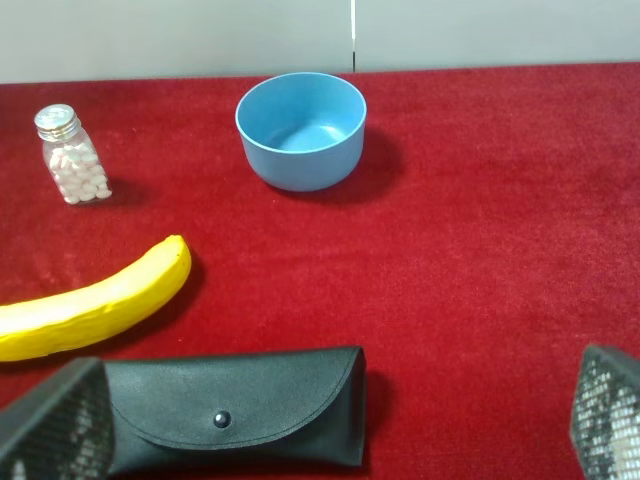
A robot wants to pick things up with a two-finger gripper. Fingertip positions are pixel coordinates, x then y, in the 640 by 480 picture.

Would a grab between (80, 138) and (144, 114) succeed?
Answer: No

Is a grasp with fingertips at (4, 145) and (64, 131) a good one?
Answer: No

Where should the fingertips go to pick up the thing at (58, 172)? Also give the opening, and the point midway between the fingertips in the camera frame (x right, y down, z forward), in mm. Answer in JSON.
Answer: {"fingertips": [[32, 160], [101, 135]], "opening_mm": 58, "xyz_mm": [-208, -79, 503]}

